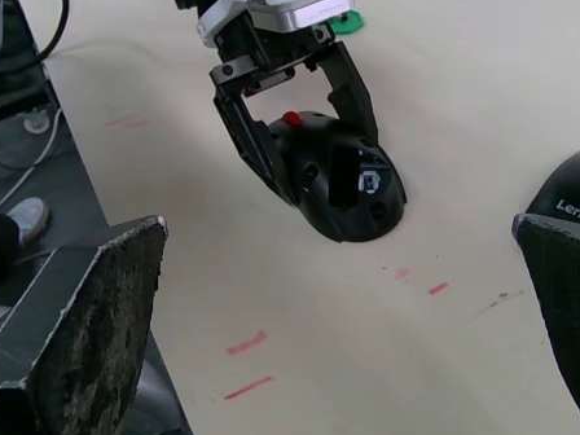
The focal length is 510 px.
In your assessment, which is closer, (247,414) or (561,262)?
(561,262)

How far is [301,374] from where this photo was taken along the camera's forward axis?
22.1 centimetres

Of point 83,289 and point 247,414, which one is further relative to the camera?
point 247,414

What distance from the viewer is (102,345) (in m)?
0.07

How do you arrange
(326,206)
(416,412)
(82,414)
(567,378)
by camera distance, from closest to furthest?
(82,414) → (567,378) → (416,412) → (326,206)

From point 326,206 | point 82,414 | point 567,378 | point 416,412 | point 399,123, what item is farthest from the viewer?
point 399,123

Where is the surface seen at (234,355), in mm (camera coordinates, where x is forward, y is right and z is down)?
(228, -24, 61)

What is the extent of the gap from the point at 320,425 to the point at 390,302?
0.07 meters

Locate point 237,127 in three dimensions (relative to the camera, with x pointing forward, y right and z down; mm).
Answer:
(279, -29, -50)

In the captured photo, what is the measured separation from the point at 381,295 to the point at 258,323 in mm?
61

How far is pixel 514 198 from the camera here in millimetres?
297

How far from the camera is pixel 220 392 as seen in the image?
0.710 feet

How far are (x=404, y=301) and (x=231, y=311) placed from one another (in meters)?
0.08

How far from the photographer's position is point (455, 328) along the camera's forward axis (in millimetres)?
236

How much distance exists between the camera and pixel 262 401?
0.21 metres

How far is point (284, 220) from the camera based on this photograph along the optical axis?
0.28m

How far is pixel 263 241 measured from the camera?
0.897 ft

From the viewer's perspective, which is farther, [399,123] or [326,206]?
[399,123]

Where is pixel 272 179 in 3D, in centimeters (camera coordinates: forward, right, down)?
(28.6, -1.0, -2.2)

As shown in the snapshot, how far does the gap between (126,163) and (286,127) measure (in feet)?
0.34

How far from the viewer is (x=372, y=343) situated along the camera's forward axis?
231 mm

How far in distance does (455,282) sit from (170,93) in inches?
9.62

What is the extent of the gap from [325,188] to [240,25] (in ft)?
0.32
